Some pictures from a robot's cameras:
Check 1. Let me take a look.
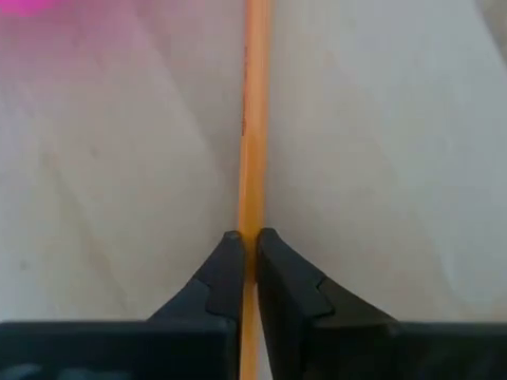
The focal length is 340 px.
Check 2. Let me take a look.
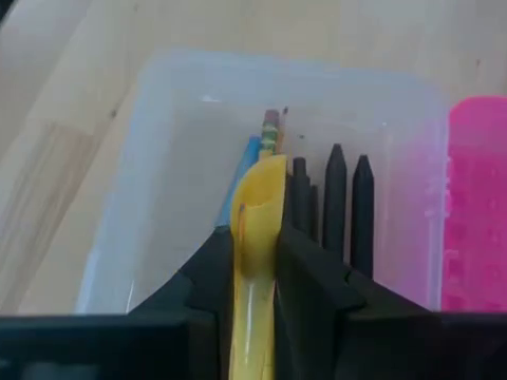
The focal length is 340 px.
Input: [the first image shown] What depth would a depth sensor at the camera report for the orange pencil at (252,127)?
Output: about 88 millimetres
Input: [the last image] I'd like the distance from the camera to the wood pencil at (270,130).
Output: about 169 millimetres
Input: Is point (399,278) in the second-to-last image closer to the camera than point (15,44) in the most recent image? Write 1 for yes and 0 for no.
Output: 1
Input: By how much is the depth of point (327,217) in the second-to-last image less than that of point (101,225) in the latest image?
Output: 70 millimetres
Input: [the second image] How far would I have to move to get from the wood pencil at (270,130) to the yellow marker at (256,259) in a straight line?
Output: about 83 millimetres
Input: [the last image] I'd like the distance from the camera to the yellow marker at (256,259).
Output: about 103 millimetres
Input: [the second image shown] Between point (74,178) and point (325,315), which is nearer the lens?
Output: point (325,315)
